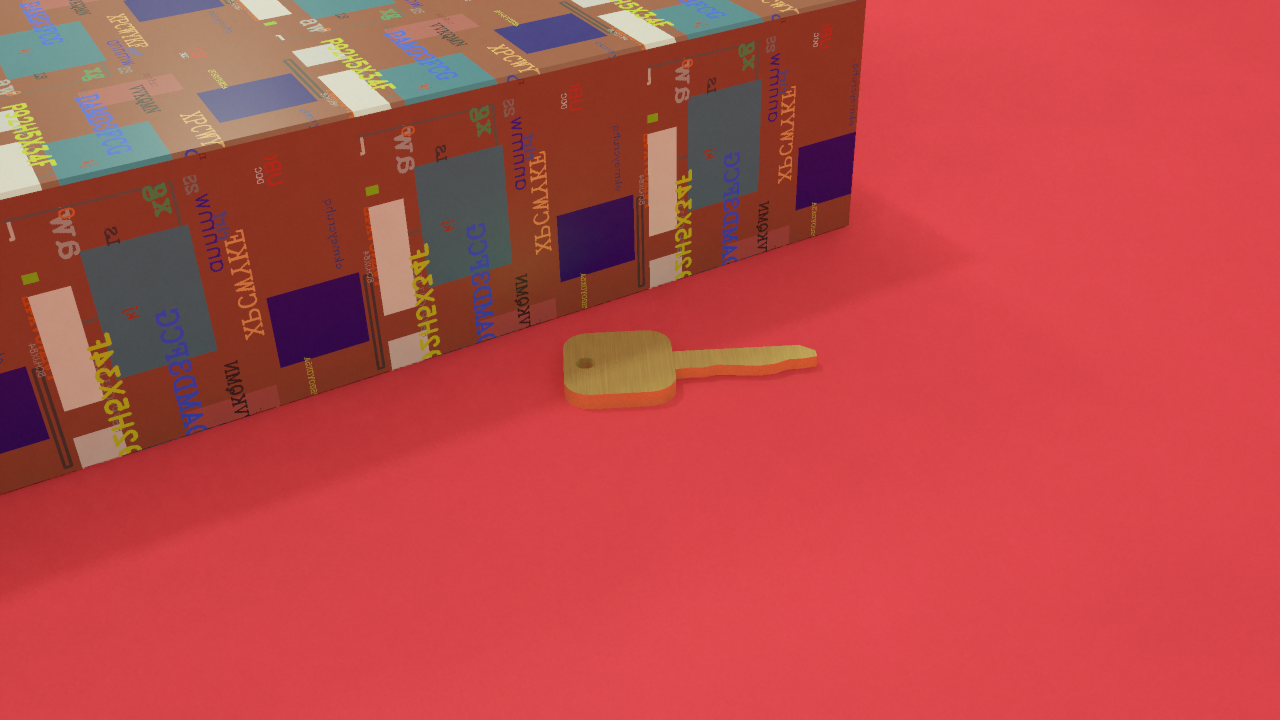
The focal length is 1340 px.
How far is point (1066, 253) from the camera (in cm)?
31.2
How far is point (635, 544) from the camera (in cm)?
23.1
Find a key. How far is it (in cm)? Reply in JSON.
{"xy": [657, 367], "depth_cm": 27.0}
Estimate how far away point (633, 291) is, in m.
0.30
